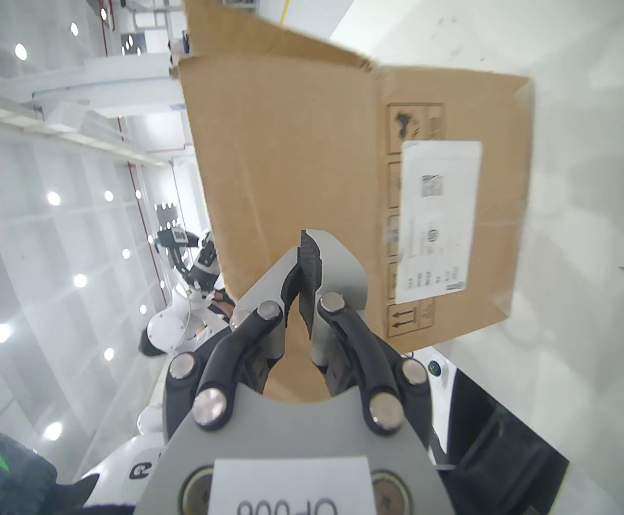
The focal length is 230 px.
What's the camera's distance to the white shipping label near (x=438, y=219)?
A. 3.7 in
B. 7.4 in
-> B. 7.4 in
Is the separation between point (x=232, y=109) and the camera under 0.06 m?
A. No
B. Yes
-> A. No
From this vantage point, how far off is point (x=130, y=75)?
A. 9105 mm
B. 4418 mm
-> B. 4418 mm
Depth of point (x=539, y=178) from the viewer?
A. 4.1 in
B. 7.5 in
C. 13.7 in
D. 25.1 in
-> B. 7.5 in
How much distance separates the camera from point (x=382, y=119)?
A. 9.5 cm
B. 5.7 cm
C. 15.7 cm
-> C. 15.7 cm
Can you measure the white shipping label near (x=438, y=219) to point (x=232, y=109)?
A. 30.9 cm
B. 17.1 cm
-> B. 17.1 cm
